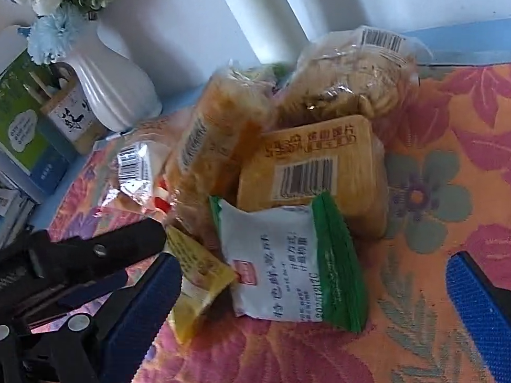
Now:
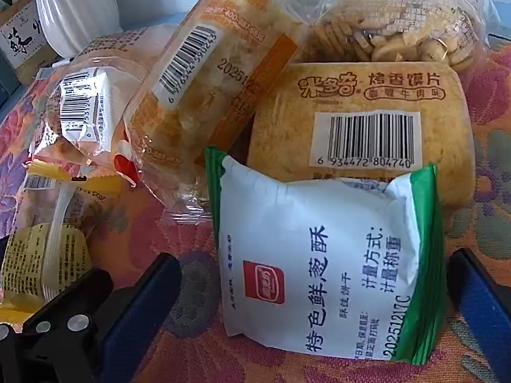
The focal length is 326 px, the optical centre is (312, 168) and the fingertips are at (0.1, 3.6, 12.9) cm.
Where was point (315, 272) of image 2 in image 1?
[269, 262]
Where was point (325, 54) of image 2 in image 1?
[290, 119]
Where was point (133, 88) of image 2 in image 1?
[166, 154]
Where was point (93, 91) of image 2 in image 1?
[140, 158]
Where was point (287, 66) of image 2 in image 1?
[260, 136]
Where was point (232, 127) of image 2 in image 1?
[227, 181]
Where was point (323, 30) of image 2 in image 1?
[286, 103]
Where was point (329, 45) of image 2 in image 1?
[291, 113]
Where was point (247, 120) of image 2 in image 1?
[236, 175]
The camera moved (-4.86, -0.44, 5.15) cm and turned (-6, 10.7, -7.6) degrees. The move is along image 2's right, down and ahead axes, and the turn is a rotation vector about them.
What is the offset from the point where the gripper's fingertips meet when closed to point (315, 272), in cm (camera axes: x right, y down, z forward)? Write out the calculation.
Match in image 1: (269, 262)
Lens distortion: small
With the camera's turn undone = (269, 262) rotated by (6, -10.7, 7.6) degrees = (196, 219)
Shift in x = 196 - 315 = -119 px
Pixels from centre = 196 - 312 = -116 px
Depth = (focal length * move right - pixels from centre * move ahead) / shift = (326 * (-4.86) - (-116) * 5.15) / (-119) = (-1584.36 - (-597.4)) / (-119) = -986.96 / (-119) = 8.3 cm
Right of the camera = (x - centre x) * depth / focal length = (315 - 312) * 8.3 / 326 = 0.1 cm
Down from the camera = (y - centre y) * depth / focal length = (272 - 168) * 8.3 / 326 = 2.6 cm
Offset = (right, down, depth) - fingertips = (0.1, 2.6, 8.3) - (0.1, 3.6, 12.9) = (0.0, -1.0, -4.6) cm
Between the fingers? no
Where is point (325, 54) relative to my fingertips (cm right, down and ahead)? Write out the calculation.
Match in image 1: (290, 119)
Lens distortion: small
With the camera's turn undone = (290, 119) rotated by (6, -10.7, 7.6) degrees = (236, 75)
Shift in x = 236 - 325 = -89 px
Pixels from centre = 236 - 312 = -76 px
Depth = (focal length * move right - pixels from centre * move ahead) / shift = (326 * (-4.86) - (-76) * 5.15) / (-89) = (-1584.36 - (-391.4)) / (-89) = -1192.96 / (-89) = 13.4 cm
Right of the camera ~ 0.6 cm
Down from the camera ~ -4.9 cm
Offset = (right, down, depth) - fingertips = (0.6, -4.9, 13.4) - (0.1, 3.6, 12.9) = (0.5, -8.5, 0.5) cm
Between the fingers? no
